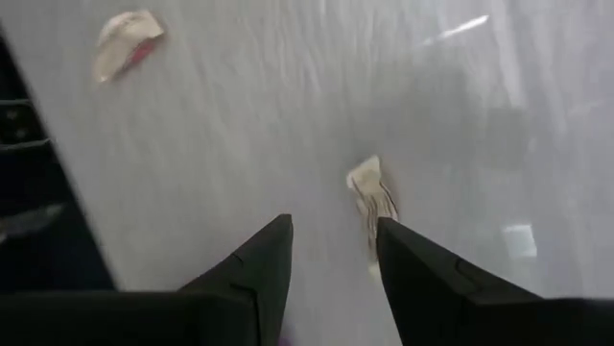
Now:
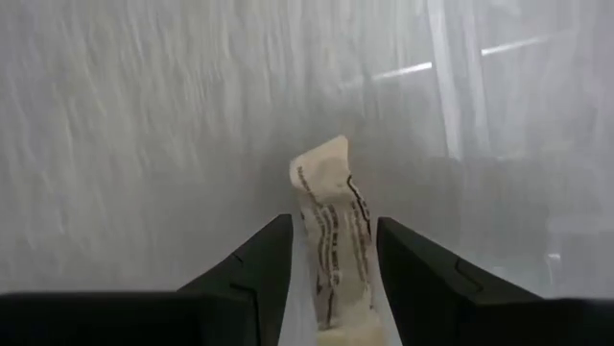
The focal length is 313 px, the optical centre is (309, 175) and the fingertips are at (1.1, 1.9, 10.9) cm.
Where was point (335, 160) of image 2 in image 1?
[372, 172]
